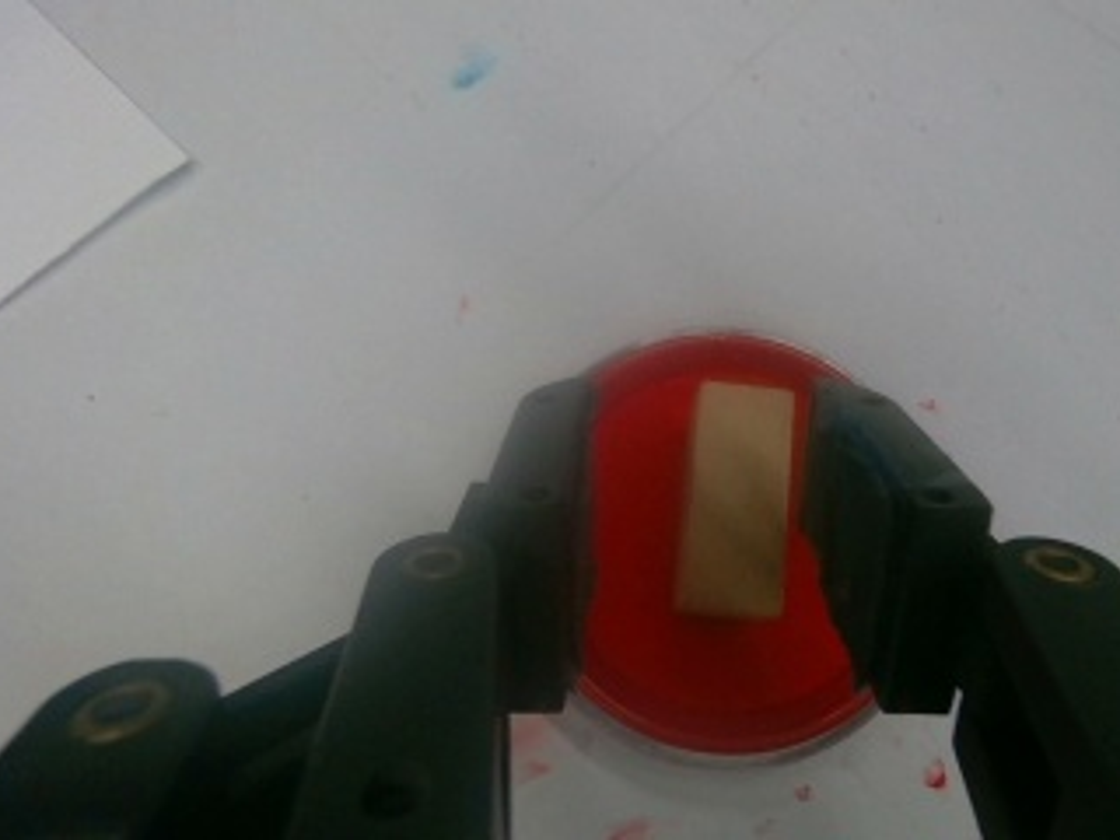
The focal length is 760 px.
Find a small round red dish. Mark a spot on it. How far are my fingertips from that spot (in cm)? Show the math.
Where the fingertips would meet: at (698, 478), depth ≈ 11.2 cm
Small round red dish: at (726, 687), depth ≈ 13.0 cm
Forward = object depth - fingertip depth = 13.0 - 11.2 = 1.8 cm
Right of the fingertips ≈ 0.6 cm
Down from the fingertips ≈ 3.7 cm
Distance = √(forward² + right² + down²) = √(1.8² + 0.6² + 3.7²) = 4.2 cm
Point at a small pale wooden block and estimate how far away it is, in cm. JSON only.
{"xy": [729, 568], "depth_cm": 11.0}
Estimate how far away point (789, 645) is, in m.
0.132
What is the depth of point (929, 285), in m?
0.169
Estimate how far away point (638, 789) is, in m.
0.137
